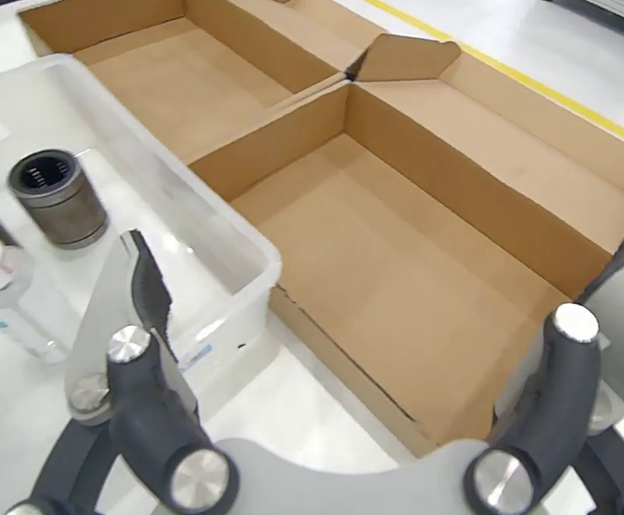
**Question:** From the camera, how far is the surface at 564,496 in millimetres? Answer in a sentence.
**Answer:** The surface at 564,496 has a depth from the camera of 275 millimeters.

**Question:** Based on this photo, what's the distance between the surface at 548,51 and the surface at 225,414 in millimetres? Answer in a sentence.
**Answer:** The actual distance between the surface at 548,51 and the surface at 225,414 is close to 2533 millimeters.

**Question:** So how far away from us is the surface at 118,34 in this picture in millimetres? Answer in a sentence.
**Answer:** The range from the camera to the surface at 118,34 is 542 millimeters.

